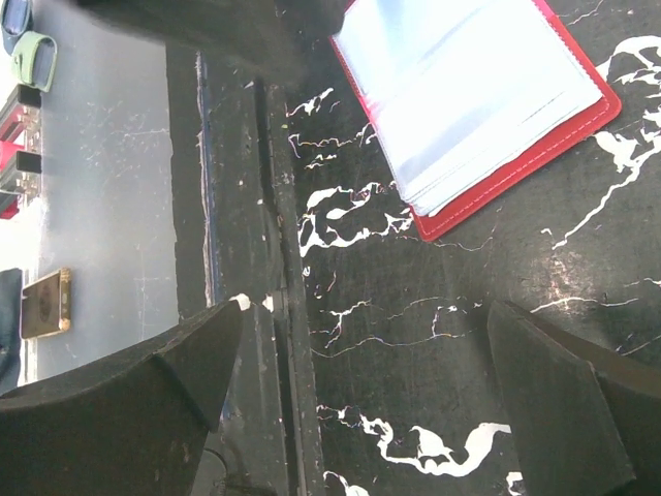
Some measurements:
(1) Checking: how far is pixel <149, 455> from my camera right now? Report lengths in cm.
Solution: 9 centimeters
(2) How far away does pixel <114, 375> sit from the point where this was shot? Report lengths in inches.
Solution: 3 inches
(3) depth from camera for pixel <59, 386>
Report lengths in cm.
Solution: 8 centimeters
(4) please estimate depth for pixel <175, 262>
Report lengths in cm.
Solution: 40 centimeters
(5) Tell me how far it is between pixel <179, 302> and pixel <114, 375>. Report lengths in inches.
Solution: 12 inches
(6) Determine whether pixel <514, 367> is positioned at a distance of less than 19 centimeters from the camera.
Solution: Yep
